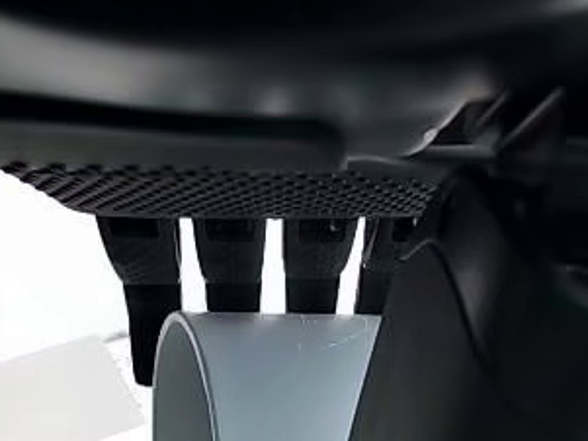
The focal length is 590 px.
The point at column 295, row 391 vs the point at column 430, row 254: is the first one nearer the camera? no
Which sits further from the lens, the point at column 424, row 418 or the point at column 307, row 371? the point at column 307, row 371
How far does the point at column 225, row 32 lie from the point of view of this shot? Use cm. about 5.4 centimeters
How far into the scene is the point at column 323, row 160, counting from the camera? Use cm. about 6.5 centimeters
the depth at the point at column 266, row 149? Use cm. about 6.3 centimeters
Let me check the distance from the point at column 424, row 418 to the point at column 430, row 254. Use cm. about 1.9 centimeters
